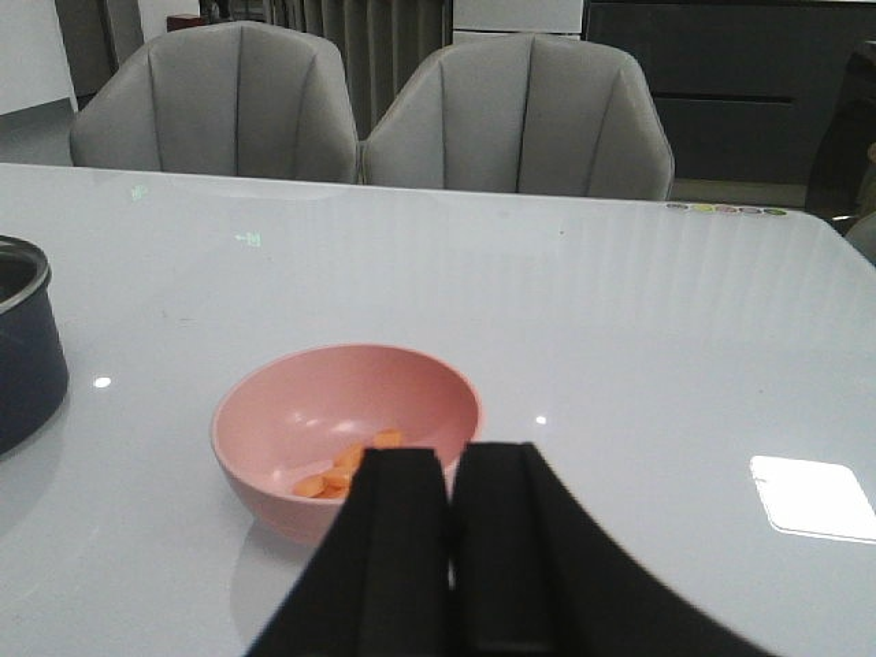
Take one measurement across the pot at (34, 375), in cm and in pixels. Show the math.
True size: about 12.2 cm
Opposite edges: (34, 245), (34, 431)
Size in pixels = 431 - 245 = 186 px
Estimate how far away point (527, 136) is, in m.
1.12
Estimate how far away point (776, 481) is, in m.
0.39
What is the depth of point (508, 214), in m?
0.80
